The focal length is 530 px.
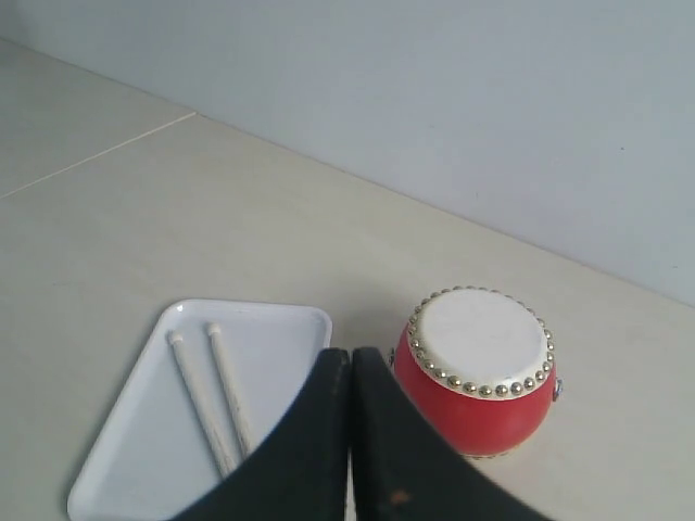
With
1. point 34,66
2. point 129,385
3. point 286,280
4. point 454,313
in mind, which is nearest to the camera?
point 454,313

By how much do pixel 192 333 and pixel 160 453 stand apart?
0.469ft

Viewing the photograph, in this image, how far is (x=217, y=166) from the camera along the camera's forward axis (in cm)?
89.2

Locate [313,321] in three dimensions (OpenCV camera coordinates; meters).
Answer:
(-0.038, 0.093, 0.612)

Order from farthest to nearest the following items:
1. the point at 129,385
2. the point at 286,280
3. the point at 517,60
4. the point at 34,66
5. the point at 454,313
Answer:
the point at 34,66 → the point at 286,280 → the point at 517,60 → the point at 129,385 → the point at 454,313

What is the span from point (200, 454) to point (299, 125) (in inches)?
21.71

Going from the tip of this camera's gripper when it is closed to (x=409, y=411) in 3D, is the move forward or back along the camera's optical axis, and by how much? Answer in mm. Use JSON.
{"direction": "back", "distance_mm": 32}

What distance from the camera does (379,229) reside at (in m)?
0.752

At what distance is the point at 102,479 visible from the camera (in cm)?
47.0

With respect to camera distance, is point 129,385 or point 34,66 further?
point 34,66

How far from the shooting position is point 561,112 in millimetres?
597

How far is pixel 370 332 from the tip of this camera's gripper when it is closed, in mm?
487

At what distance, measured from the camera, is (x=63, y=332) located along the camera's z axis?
60.7 cm

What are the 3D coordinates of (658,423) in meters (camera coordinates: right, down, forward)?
(0.294, 0.173, 0.508)

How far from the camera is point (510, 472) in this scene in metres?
0.470

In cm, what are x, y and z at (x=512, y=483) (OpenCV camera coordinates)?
(14.2, 20.9, 46.4)

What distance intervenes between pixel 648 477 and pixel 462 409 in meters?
0.186

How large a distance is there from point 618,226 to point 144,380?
21.69 inches

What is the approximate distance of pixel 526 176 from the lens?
2.194ft

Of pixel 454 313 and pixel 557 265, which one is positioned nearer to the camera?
pixel 454 313

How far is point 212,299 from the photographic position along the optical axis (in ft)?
2.119

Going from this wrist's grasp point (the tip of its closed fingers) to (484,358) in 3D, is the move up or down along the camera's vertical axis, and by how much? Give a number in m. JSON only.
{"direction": "down", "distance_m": 0.063}

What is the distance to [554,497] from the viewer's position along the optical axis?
0.453 meters

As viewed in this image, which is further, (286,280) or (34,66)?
(34,66)

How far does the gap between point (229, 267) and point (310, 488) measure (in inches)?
25.24

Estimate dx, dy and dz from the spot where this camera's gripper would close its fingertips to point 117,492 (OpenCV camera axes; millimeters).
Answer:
(-197, 182, 342)

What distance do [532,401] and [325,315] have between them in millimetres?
255
